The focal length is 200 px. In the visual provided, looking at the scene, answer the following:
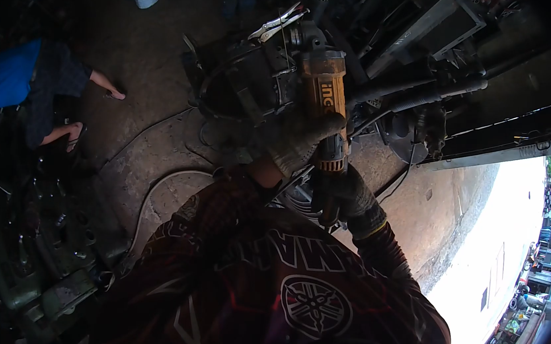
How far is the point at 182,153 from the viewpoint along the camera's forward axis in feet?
4.434

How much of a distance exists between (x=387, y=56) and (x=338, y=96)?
47.4 cm

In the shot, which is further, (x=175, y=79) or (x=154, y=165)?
(x=175, y=79)

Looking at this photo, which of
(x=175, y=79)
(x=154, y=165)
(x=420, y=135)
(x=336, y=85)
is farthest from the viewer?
(x=175, y=79)

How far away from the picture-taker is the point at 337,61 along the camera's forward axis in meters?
0.246

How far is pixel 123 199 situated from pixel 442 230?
3.403 meters

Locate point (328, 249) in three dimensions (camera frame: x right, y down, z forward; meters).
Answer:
(0.086, 0.124, 0.302)

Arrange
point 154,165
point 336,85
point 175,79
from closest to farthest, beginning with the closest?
point 336,85 < point 154,165 < point 175,79

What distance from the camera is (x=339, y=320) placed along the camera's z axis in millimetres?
169

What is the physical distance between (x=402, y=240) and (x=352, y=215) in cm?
180.1

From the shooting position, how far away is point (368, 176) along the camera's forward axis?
57.71 inches

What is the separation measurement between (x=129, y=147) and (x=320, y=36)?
1.646 m

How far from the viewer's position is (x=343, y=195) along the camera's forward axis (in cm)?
32.9

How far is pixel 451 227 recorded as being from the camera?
75.95 inches

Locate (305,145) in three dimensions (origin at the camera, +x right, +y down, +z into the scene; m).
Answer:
(0.043, -0.038, 0.289)

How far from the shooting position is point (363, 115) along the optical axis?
0.610m

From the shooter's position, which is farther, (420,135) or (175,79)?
(175,79)

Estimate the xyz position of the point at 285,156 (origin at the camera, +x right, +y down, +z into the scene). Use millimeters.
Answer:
(15, -23, 306)

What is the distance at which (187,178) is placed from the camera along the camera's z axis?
134.1cm

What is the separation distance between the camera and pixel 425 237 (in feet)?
5.636

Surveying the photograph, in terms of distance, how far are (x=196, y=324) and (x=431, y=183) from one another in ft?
7.293

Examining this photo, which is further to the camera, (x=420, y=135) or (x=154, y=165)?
(x=154, y=165)

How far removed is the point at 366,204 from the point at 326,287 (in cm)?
17.1
